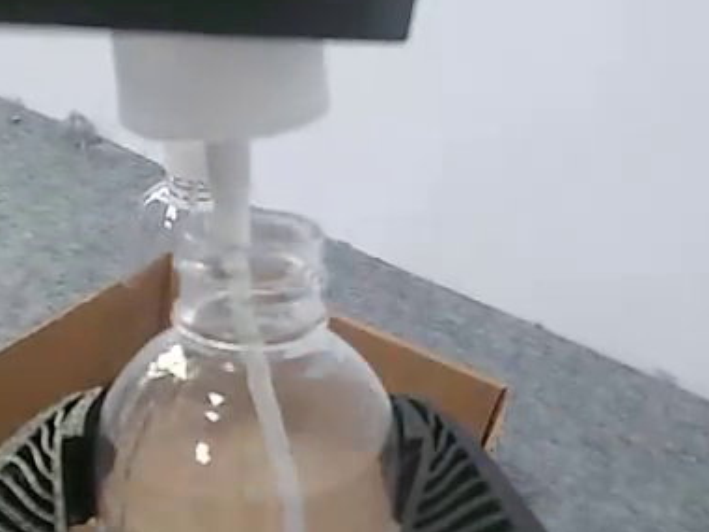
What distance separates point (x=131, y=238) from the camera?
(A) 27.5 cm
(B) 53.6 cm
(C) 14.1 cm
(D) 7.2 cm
(B)

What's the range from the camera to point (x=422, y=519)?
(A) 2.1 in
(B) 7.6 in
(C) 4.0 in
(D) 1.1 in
(C)

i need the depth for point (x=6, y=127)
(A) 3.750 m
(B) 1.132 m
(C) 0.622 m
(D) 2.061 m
(C)

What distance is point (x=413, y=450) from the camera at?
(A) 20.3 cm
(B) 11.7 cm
(B)

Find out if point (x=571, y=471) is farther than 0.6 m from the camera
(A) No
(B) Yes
(A)

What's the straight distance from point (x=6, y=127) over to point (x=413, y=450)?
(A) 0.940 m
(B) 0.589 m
(B)

